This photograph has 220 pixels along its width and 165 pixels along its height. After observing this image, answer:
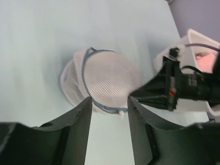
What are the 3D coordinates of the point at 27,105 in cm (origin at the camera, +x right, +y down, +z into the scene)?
(-16.8, 5.0, 27.6)

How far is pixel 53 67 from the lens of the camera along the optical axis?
32.6 centimetres

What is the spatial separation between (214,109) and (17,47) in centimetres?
53.0

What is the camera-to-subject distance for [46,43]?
33.2 centimetres

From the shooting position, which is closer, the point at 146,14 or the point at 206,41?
the point at 206,41

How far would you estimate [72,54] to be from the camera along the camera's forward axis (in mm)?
362

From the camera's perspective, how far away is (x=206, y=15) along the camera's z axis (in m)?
0.672

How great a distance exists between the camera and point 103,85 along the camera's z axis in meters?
0.282

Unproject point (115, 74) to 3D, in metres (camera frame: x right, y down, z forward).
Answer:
(0.013, -0.017, 0.303)

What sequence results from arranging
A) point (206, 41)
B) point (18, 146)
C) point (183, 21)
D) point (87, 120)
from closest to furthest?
point (18, 146), point (87, 120), point (206, 41), point (183, 21)

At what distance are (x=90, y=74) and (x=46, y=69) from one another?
4.60 inches

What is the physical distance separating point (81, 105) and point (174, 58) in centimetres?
27.1

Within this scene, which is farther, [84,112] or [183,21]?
[183,21]

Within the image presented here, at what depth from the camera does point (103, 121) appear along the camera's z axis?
35.9 cm

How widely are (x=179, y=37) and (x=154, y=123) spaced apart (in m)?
0.764

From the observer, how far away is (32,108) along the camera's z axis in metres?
0.280

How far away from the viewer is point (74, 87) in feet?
0.953
